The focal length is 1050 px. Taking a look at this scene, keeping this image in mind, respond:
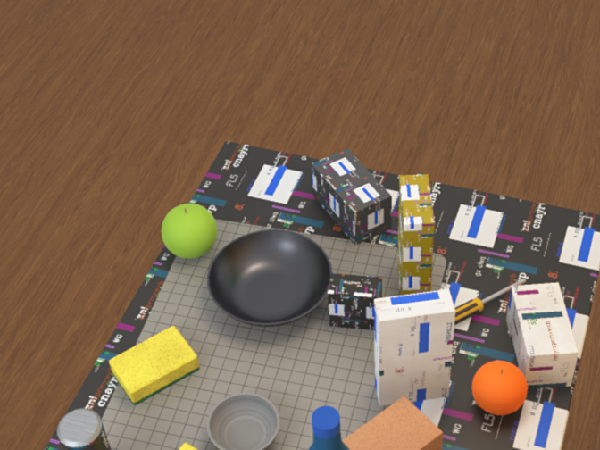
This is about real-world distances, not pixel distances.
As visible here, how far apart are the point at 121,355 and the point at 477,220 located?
22.58 inches

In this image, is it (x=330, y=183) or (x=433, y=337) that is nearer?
(x=433, y=337)

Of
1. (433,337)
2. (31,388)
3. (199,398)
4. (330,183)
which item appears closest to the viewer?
(433,337)

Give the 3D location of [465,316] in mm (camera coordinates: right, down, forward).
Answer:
(229, 127, 1467)

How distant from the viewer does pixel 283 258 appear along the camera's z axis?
156.0 centimetres

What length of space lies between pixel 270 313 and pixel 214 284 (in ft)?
0.30

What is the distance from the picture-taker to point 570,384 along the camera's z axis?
1391 millimetres

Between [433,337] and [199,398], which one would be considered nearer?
[433,337]

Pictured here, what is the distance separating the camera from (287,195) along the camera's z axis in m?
1.67

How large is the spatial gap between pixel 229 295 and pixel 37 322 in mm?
1337

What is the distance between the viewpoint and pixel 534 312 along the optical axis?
1388 mm

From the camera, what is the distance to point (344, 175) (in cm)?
159.0

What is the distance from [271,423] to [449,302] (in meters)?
0.29

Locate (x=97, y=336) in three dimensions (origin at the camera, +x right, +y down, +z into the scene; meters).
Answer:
(-0.515, 0.283, 2.671)

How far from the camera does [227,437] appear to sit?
53.64 inches

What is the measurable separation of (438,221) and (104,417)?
1.908ft

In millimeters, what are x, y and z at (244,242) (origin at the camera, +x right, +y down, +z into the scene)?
(-82, 26, 1556)

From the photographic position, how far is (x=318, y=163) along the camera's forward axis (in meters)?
1.61

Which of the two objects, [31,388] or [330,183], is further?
[31,388]

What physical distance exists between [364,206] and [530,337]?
32.0 cm

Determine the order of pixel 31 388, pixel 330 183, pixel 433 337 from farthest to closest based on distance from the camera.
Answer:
pixel 31 388 → pixel 330 183 → pixel 433 337

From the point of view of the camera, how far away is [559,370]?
136.7 cm

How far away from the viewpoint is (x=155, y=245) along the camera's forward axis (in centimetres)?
287.9
